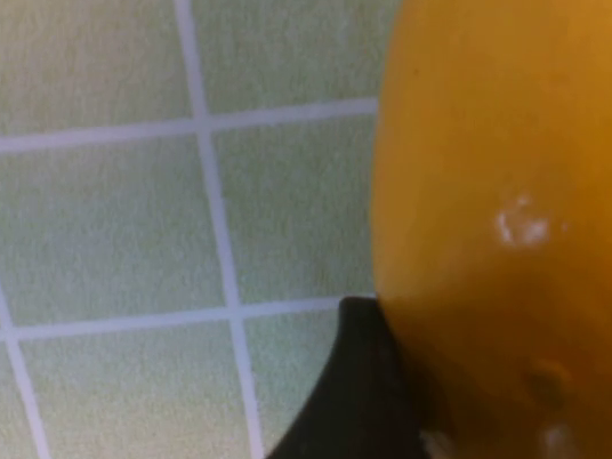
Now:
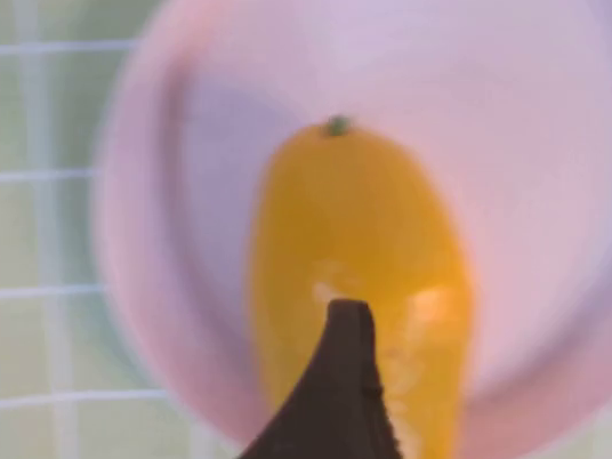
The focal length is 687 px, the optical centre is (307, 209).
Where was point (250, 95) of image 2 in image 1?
out of view
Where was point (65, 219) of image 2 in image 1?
out of view
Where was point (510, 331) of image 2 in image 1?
out of view
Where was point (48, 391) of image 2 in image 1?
out of view
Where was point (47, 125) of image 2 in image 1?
out of view
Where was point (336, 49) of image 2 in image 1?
out of view
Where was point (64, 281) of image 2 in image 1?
out of view
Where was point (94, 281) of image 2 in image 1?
out of view
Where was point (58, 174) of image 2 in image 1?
out of view
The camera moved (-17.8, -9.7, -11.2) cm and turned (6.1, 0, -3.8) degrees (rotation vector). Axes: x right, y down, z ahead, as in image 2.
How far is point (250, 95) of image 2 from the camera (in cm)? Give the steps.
Match in image 1: out of view, so can't triangulate
Estimated depth ≈ 23.7 cm
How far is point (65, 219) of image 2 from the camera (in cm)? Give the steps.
Match in image 1: out of view, so can't triangulate
Estimated depth ≈ 25.4 cm
